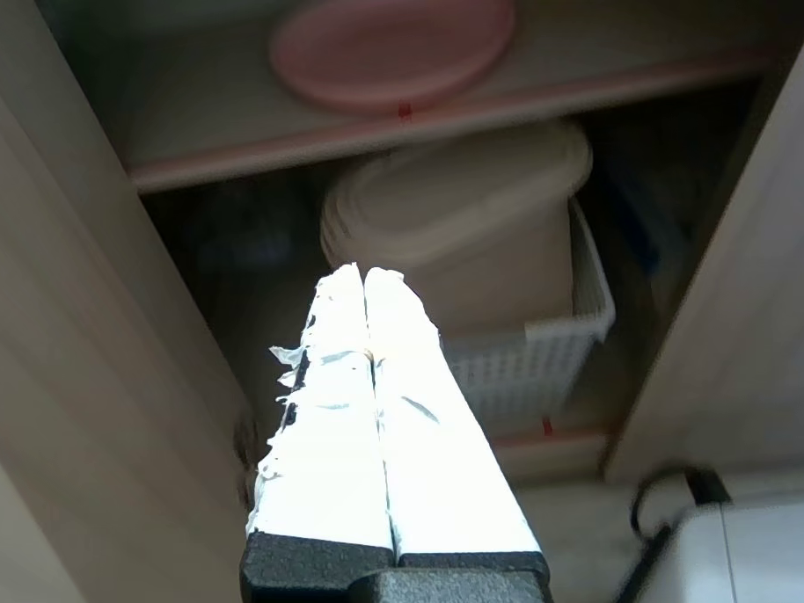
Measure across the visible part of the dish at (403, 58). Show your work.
True size ≈ 18.8 cm
Endpoints: (269, 58), (499, 58)
Apparent size = 499 − 269 = 230 px
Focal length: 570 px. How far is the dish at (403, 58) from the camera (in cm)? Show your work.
Depth = focal length × true size / apparent size = 570 × 18.8 / 230 = 46.6 cm
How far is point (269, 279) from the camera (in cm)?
93.3
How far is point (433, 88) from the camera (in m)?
0.424
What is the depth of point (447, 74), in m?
0.429
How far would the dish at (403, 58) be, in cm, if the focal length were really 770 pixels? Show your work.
Depth = focal length × true size / apparent size = 770 × 18.8 / 230 = 62.9 cm
